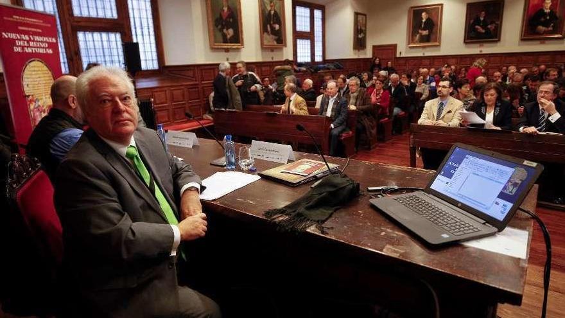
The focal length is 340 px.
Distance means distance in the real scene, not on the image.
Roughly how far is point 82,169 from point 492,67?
1332cm

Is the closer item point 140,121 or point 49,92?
point 140,121

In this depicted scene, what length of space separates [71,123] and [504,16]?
516 inches

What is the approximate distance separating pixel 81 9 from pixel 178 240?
6.25 metres

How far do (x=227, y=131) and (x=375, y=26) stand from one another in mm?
10827

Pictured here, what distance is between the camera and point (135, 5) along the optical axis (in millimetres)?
6562

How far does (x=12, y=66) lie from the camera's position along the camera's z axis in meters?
3.31

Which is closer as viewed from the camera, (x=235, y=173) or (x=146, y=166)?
(x=146, y=166)

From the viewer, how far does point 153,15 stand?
6.91m

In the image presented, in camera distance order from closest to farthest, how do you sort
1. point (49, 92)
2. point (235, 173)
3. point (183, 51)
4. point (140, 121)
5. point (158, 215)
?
1. point (158, 215)
2. point (235, 173)
3. point (140, 121)
4. point (49, 92)
5. point (183, 51)

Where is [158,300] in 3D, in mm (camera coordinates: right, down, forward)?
(-437, 497, 1191)

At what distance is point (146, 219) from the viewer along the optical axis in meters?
1.25

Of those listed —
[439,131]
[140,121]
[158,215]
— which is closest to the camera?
[158,215]

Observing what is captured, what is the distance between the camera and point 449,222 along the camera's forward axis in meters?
1.17

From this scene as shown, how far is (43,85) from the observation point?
12.3 ft

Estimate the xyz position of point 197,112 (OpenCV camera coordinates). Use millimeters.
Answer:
(-1793, -974, 7145)

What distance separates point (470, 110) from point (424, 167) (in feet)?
2.66

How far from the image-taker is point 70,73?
227 inches

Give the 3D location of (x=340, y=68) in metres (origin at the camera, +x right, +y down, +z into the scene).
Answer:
(1.99, -3.11, 11.62)

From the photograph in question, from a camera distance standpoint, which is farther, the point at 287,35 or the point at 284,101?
the point at 287,35

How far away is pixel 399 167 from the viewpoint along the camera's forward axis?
1.83 metres

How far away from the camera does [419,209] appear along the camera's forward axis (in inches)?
50.6

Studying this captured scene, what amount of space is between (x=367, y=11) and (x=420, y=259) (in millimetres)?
14008
